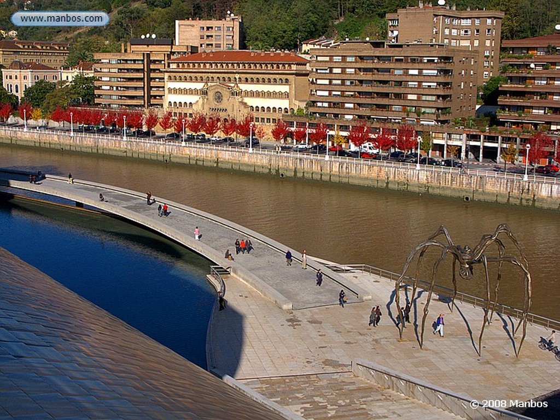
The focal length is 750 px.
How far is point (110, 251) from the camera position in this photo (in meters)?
50.0

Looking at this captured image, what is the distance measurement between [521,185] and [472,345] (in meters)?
39.3

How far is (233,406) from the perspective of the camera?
17438 millimetres

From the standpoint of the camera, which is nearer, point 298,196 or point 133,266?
point 133,266

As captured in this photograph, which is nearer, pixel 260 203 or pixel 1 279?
pixel 1 279

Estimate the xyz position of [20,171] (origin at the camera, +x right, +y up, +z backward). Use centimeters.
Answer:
(-2507, 375, -7281)

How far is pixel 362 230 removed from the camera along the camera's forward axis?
185ft

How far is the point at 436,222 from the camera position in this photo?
198 feet

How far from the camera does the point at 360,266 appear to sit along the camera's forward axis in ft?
145

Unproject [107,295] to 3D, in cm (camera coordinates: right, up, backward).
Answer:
(-943, -466, -4119)

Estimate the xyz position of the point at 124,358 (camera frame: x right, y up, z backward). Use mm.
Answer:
(-3800, -3633, -18406)

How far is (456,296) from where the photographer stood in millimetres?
37531

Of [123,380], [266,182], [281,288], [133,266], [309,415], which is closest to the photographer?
[123,380]

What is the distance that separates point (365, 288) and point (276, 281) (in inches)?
180

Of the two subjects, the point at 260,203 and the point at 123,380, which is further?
the point at 260,203

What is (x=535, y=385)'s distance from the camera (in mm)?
27125

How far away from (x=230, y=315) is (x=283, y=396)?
9.12 m

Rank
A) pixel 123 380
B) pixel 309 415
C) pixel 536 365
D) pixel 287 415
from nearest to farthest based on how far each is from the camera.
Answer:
pixel 123 380 < pixel 287 415 < pixel 309 415 < pixel 536 365

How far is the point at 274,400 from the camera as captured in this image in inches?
990

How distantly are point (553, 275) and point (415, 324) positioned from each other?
1593 centimetres

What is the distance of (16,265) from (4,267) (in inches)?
50.5

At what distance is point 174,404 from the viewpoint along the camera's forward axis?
15.5m

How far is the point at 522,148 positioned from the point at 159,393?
224ft
